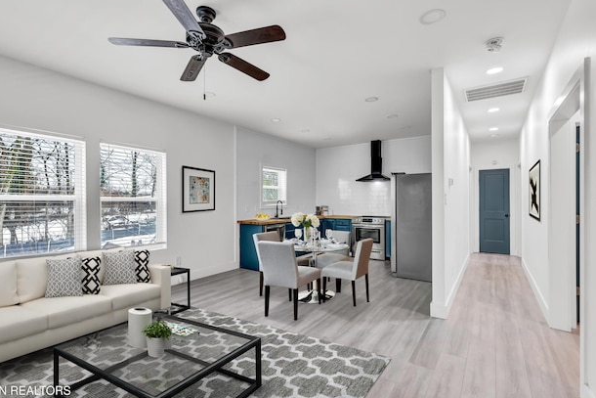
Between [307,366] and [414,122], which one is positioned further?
[414,122]

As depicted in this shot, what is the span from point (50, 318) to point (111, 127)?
240cm

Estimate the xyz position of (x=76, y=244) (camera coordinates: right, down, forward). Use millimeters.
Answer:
(-2590, 538, 3726)

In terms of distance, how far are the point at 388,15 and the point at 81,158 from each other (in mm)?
3620

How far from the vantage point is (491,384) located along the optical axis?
88.8 inches

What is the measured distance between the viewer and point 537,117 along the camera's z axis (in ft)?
13.2

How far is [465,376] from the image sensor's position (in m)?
2.35

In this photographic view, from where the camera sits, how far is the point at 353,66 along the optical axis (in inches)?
136

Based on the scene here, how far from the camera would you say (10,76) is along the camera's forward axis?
3.19 meters

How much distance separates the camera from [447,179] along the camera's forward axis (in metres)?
3.79

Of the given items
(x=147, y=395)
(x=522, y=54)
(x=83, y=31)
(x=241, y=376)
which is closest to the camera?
(x=147, y=395)

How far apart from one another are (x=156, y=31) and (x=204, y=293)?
321 centimetres

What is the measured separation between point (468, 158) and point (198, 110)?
5.69 m

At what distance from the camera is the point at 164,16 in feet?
8.21

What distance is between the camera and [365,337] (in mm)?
3027

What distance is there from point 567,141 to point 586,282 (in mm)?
1793

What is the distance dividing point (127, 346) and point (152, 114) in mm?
3216

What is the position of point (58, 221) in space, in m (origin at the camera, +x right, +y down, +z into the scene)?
(-2.69, 0.25, 3.56)

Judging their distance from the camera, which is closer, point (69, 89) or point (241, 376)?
point (241, 376)

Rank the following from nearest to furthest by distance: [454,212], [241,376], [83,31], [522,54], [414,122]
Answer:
[241,376], [83,31], [522,54], [454,212], [414,122]

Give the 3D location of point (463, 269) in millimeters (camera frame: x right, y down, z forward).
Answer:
(2938, 1250, 5720)

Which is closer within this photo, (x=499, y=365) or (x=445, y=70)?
(x=499, y=365)

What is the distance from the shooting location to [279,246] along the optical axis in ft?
11.3
